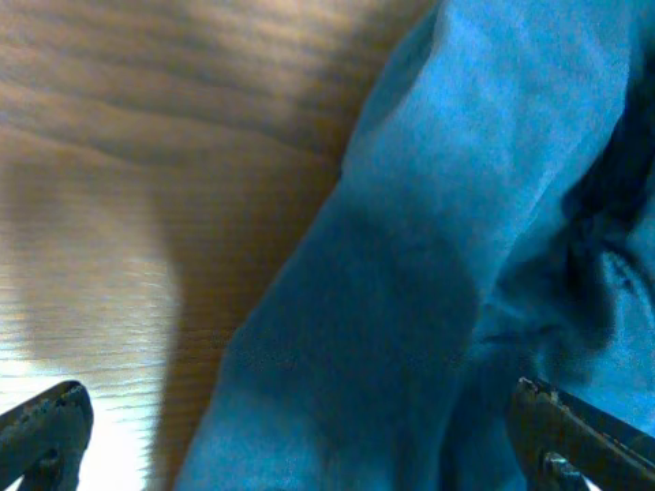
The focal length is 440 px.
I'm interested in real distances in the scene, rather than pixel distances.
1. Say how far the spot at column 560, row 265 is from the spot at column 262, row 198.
About 11.8 cm, straight-line.
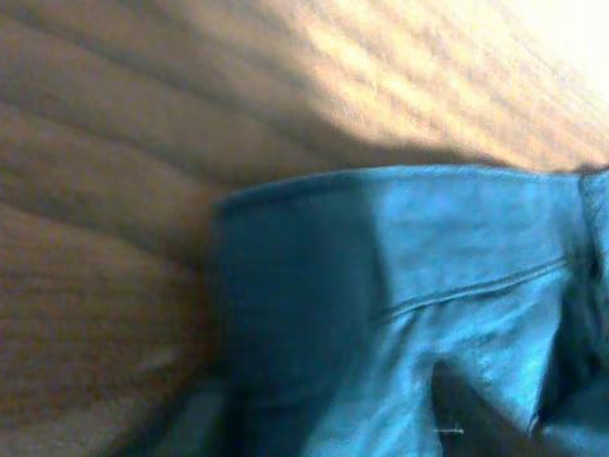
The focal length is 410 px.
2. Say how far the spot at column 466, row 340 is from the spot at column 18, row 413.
About 12.4 cm, straight-line.
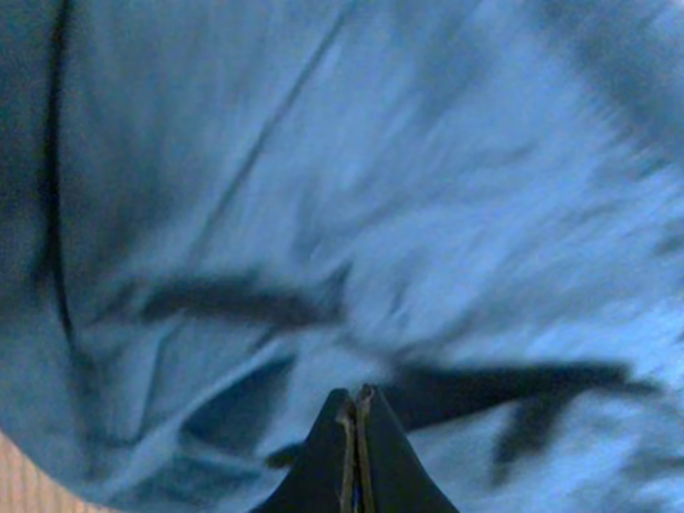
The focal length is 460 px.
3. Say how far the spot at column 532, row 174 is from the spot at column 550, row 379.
About 10.4 cm, straight-line.
